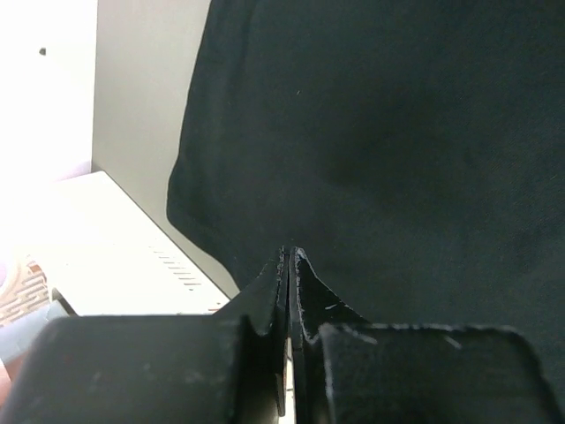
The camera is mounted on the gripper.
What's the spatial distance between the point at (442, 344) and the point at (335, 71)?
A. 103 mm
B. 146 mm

B

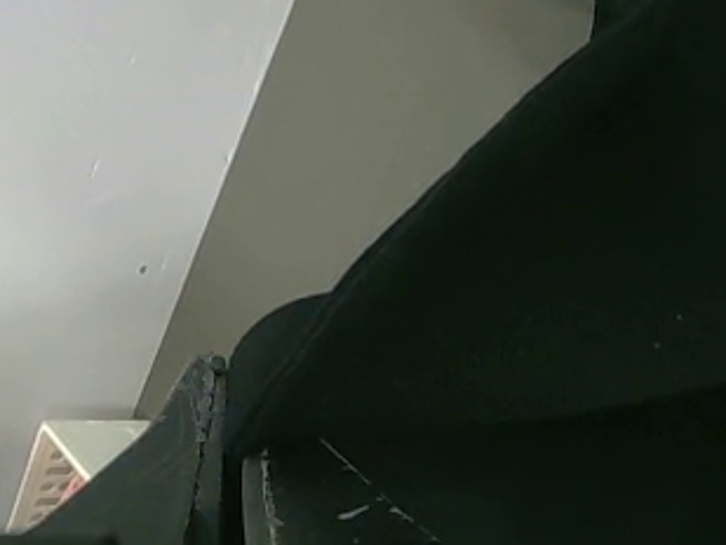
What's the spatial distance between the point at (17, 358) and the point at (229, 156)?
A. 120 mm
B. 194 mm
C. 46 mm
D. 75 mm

B

